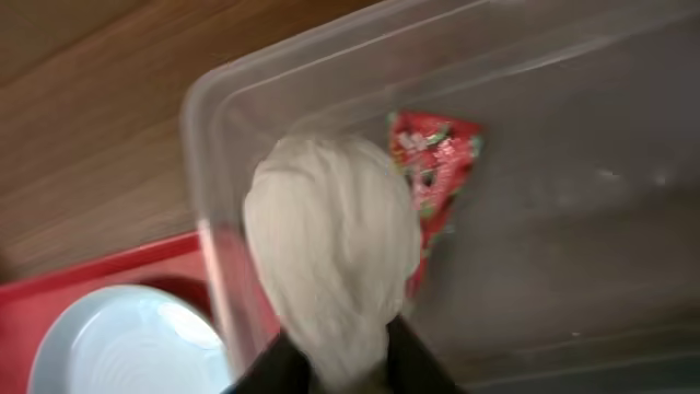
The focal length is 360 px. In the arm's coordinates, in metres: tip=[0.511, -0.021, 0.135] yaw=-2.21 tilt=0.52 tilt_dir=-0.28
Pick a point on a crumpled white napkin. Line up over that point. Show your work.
Crumpled white napkin: at (329, 252)
Where the gripper would land: (345, 326)
Error right in the picture ≈ -0.001 m
Error up in the picture ≈ 0.022 m
Picture right, in the arm's axes = (cos(yaw), sin(yaw)) = (cos(-2.21), sin(-2.21)) = (-0.597, -0.803)
Picture up, in the arm's axes = (-sin(yaw), cos(yaw)) = (0.803, -0.597)
Move = error right × picture right + error up × picture up = -0.001 × (-0.597, -0.803) + 0.022 × (0.803, -0.597) = (0.018, -0.012) m
Target = tip + move = (0.511, -0.021) + (0.018, -0.012) = (0.529, -0.033) m
Distance to move = √(0.018² + (-0.012)²) = 0.022 m
Lined up before moving (within 0.02 m)? 0.022 ≥ 0.02, so no
